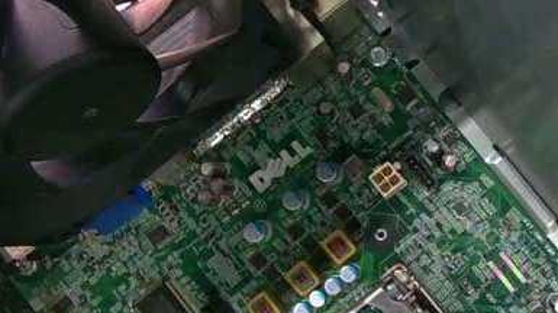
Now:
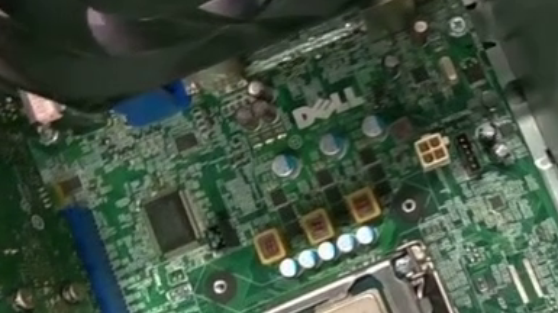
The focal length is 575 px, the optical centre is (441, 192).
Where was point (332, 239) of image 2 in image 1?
[319, 286]
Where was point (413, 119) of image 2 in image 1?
[362, 154]
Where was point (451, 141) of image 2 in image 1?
[402, 164]
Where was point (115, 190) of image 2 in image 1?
[105, 299]
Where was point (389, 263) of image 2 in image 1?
[381, 289]
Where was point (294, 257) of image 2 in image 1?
[289, 312]
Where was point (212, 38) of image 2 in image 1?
[152, 142]
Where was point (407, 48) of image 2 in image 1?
[338, 89]
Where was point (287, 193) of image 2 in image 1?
[266, 255]
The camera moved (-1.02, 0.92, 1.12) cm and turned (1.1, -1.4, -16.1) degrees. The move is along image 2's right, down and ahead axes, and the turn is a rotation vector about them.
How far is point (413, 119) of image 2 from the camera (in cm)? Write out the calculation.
Same point in image 1: (362, 154)
Lens distortion: small
With the camera's turn undone = (362, 154) rotated by (-1.1, 1.4, 16.1) degrees = (388, 147)
Disparity in y = 147 − 119 = 28 px
Pixels from centre = 147 − 192 = -45 px
Depth = (focal length × move down − pixels from centre × move ahead) ÷ disparity = (575 × 0.92 − (-45) × 1.12) ÷ 28 = (529 − (-50.4)) ÷ 28 = 579.4 ÷ 28 = 20.7 cm
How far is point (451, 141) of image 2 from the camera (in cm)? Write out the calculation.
Same point in image 1: (402, 164)
Lens distortion: small
With the camera's turn undone = (402, 164) rotated by (-1.1, 1.4, 16.1) degrees = (424, 167)
Disparity in x = 424 − 451 = -27 px
Pixels from centre = 424 − 441 = -17 px
Depth = (focal length × move right − pixels from centre × move ahead) ÷ disparity = (575 × (-1.02) − (-17) × 1.12) ÷ (-27) = (-586.5 − (-19.04)) ÷ (-27) = -567.46 ÷ (-27) = 21.0 cm
